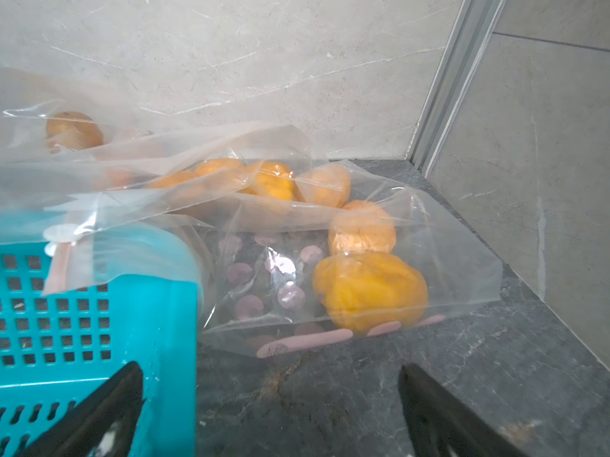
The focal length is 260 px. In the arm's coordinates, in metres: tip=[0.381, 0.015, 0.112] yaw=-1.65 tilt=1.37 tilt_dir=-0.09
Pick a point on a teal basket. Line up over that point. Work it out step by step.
Teal basket: at (17, 353)
Where the gripper would land: (269, 454)
Offset right in the image ≈ -0.157 m
Offset up in the image ≈ 0.036 m
Image right, in the arm's axes = (cos(yaw), sin(yaw)) = (cos(-1.65), sin(-1.65)) = (-0.079, -0.997)
Image up, in the arm's axes = (-sin(yaw), cos(yaw)) = (0.997, -0.079)
Move = offset right * image right + offset up * image up = -0.157 * (-0.079, -0.997) + 0.036 * (0.997, -0.079) = (0.048, 0.154) m
Goal = tip + move = (0.381, 0.015) + (0.048, 0.154) = (0.429, 0.169) m
Distance to move = sqrt(0.048^2 + 0.154^2) = 0.161 m
Already lined up (within 0.02 m)? 0.161 >= 0.02, so no
